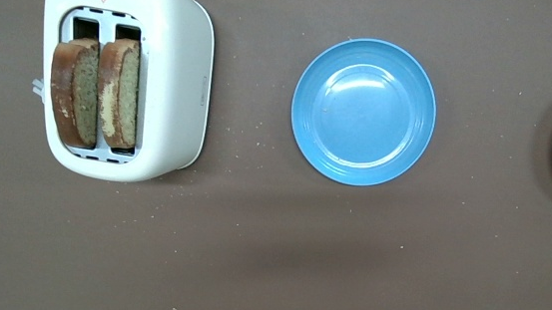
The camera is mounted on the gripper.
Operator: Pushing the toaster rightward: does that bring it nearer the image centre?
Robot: yes
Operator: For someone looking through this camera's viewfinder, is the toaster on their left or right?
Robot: left
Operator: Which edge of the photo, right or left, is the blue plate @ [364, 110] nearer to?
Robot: right
